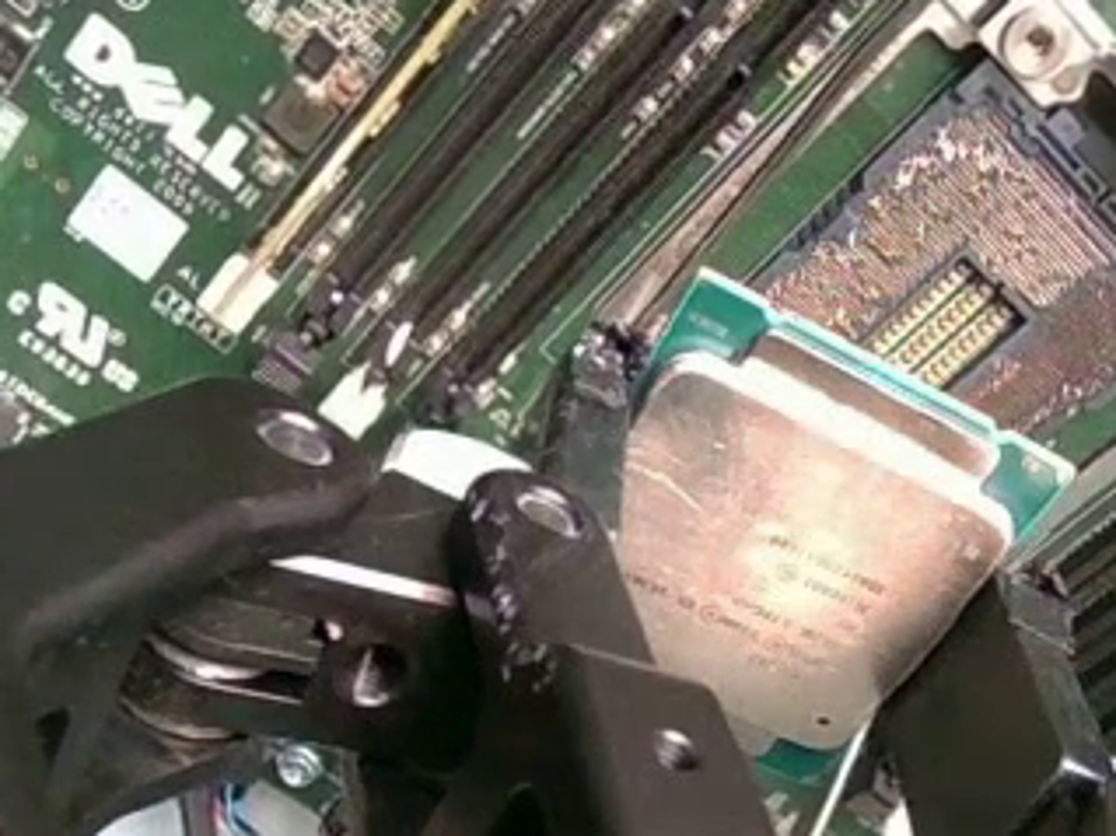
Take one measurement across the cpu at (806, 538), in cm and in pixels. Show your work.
Real span ≈ 4.0 cm
Edge pixels: (627, 438), (952, 619)
Span in pixels = √((952 - 627)² + (619 - 438)²) = 372 px
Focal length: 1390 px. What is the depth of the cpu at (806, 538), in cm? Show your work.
Depth = focal length × real span / span in pixels = 1390 × 4.0 / 372 = 14.9 cm
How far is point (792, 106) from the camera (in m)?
0.18
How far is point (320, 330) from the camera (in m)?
0.19
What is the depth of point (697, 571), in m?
0.14
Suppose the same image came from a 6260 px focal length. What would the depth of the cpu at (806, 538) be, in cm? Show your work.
Depth = focal length × real span / span in pixels = 6260 × 4.0 / 372 = 67.3 cm
